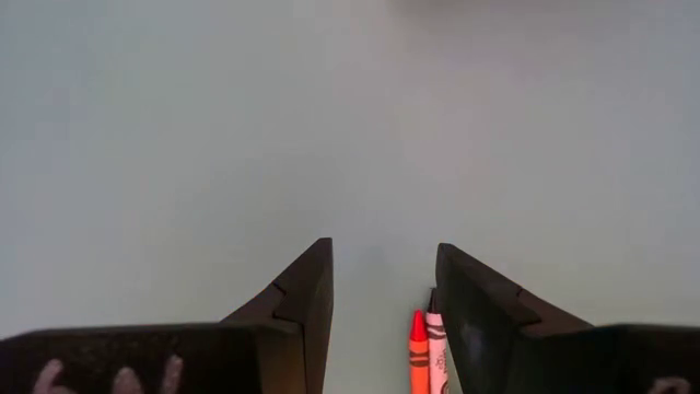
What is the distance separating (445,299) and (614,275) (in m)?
0.119

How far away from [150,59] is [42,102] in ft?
0.181

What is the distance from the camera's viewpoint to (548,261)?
16.4 centimetres

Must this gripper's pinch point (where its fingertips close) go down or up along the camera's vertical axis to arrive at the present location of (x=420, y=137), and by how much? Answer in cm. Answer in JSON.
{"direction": "up", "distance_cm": 4.7}

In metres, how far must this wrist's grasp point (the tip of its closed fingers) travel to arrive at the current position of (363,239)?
0.056

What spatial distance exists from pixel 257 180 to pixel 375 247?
63 millimetres

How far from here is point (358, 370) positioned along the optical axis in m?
0.163

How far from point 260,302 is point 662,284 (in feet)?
0.615

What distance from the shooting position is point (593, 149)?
165 mm

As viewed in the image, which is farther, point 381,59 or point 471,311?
point 381,59

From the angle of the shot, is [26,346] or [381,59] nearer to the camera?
[26,346]

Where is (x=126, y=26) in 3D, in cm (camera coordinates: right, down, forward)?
(-10.8, -8.2, 16.7)

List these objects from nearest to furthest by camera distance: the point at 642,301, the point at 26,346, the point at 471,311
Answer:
the point at 26,346
the point at 471,311
the point at 642,301

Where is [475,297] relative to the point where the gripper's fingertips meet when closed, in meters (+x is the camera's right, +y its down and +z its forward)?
(0.016, 0.003, -0.032)

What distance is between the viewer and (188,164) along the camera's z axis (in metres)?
0.165

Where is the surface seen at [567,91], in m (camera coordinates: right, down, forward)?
(0.100, -0.050, 0.166)

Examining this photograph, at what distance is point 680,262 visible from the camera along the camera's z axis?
0.164 metres

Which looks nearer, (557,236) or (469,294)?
(469,294)

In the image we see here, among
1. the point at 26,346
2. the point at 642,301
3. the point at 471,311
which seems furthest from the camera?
the point at 642,301

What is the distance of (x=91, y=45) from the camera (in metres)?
0.167

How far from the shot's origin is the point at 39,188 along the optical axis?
165 millimetres

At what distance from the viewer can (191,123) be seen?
0.544ft

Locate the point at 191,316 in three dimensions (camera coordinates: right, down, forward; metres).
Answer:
(-0.075, 0.055, 0.164)

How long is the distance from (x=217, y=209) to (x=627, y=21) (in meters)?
0.212

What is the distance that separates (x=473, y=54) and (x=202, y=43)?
0.417 ft

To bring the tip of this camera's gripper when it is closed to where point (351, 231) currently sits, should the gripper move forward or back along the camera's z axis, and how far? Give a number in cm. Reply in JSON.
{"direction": "forward", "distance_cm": 5.6}

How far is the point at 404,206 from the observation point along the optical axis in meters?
0.165
